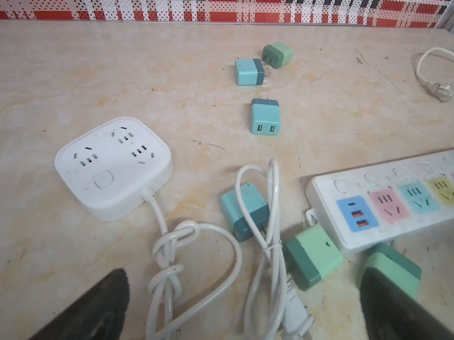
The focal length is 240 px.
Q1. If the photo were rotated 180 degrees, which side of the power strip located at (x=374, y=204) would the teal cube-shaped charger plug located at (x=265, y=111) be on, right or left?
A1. right

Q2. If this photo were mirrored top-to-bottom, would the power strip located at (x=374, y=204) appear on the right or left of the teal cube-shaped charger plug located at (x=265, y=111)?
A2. right

